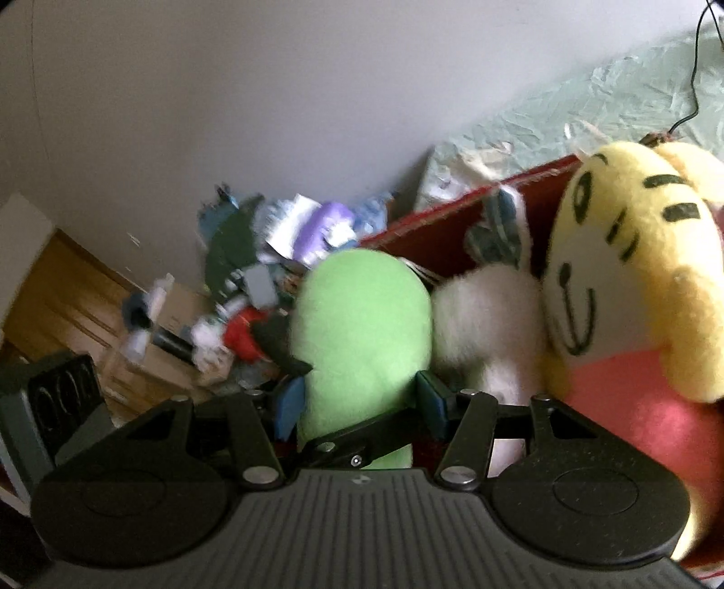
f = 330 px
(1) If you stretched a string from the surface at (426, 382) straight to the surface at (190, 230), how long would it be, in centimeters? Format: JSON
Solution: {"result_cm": 129}
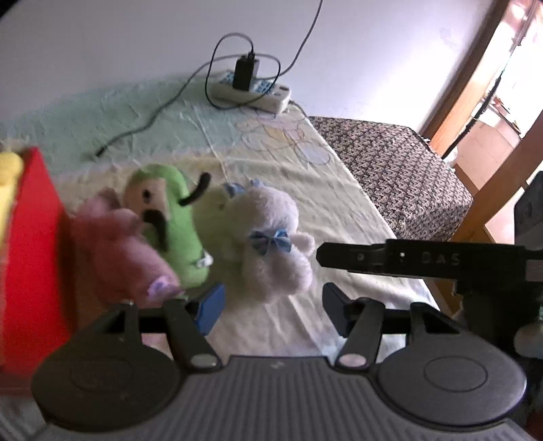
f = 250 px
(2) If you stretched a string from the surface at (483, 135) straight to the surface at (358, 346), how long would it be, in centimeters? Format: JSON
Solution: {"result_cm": 246}
